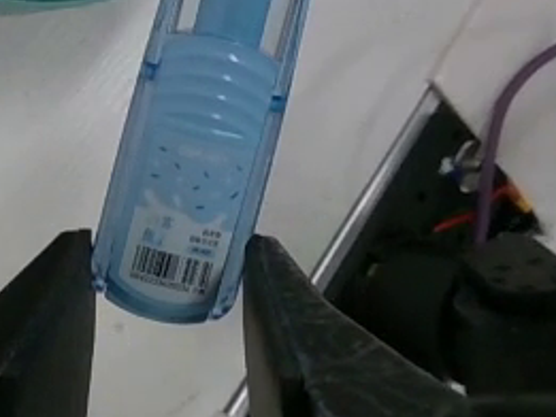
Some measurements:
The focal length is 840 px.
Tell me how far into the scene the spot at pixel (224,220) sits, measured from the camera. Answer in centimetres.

Its depth is about 13 cm.

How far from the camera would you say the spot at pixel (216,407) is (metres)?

Estimated at 0.40 m.

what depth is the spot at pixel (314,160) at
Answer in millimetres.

About 413 mm.

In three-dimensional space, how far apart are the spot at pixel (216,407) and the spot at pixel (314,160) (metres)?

It comes to 0.13 m.

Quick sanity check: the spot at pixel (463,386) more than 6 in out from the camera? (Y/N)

Y

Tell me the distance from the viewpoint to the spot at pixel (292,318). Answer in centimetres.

Looks like 10 cm.

